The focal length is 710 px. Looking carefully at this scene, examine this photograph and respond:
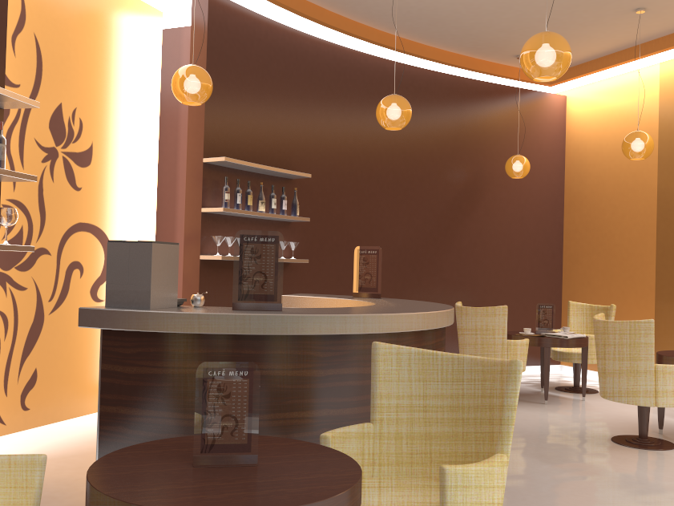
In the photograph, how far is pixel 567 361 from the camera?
26.4ft

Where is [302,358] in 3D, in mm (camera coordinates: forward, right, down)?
(3522, -171, 521)

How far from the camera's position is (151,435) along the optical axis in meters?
3.43

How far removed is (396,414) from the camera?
9.98ft

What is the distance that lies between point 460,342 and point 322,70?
10.6 ft

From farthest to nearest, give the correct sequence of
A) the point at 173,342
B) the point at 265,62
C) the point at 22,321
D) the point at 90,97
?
the point at 265,62
the point at 90,97
the point at 22,321
the point at 173,342

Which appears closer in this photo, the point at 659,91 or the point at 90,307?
the point at 90,307

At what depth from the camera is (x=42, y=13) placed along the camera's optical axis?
5.58 meters

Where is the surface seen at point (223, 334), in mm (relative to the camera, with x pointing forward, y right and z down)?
(3432, -551, 396)

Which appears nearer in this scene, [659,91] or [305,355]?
[305,355]

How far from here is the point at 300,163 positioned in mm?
7448

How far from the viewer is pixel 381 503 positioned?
8.67 ft

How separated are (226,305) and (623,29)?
17.0 feet

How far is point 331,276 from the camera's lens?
7797 mm

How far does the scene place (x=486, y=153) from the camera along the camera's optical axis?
922cm

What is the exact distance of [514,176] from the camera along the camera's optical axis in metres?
8.70

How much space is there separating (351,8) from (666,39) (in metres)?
3.54

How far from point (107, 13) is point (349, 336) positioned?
13.8 ft

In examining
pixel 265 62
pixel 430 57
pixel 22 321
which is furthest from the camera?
pixel 430 57

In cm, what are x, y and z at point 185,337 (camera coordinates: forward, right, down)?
(343, -73, 41)

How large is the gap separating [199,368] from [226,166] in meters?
4.46

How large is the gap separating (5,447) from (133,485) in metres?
3.44

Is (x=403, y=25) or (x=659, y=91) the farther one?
(x=659, y=91)
